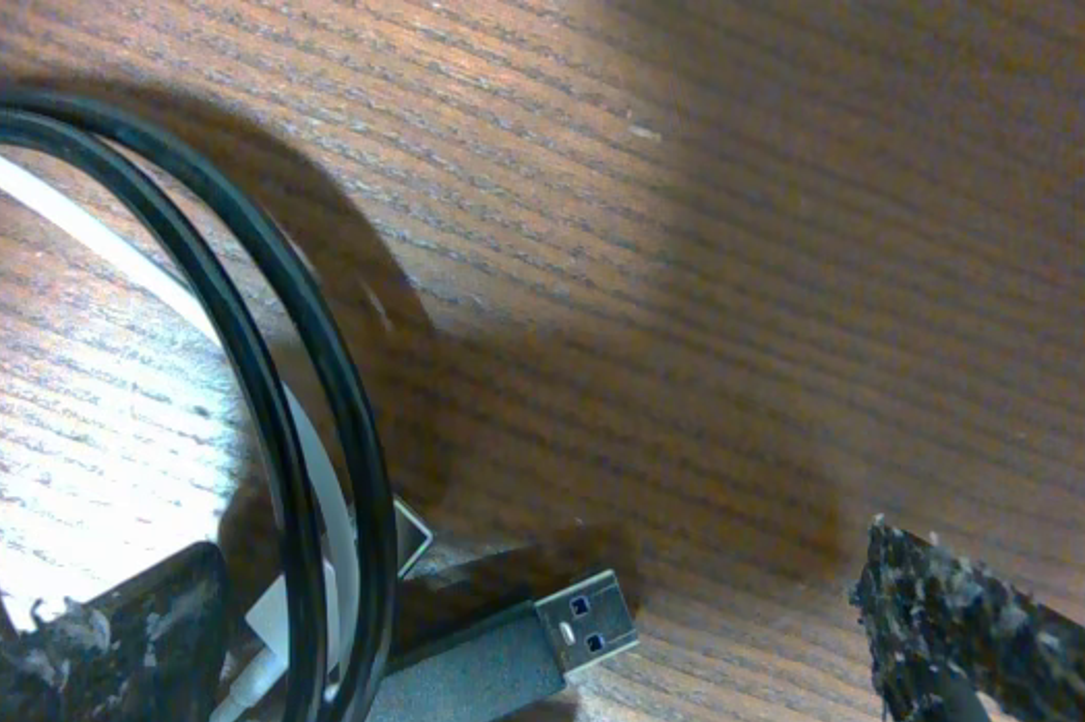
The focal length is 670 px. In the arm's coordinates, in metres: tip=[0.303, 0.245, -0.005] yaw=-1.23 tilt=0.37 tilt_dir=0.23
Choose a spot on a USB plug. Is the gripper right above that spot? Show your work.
USB plug: pixel (568, 617)
Going straight down, the gripper lands at: (528, 615)
Offset right in the image ≈ 0.005 m
Offset up in the image ≈ 0.000 m
Image right, in the arm's axes = (cos(yaw), sin(yaw)) = (cos(-1.23), sin(-1.23)) = (0.334, -0.942)
Image up, in the arm's axes = (-sin(yaw), cos(yaw)) = (0.942, 0.334)
Move = offset right · image right + offset up · image up = 0.005 · (0.334, -0.942) + 0.000 · (0.942, 0.334) = (0.002, -0.005) m
New position = tip + move = (0.303, 0.245) + (0.002, -0.005) = (0.305, 0.240) m
Distance to move = √(0.002² + (-0.005)²) = 0.005 m
Lined up (within 0.02 m)? 0.005 < 0.02, so yes
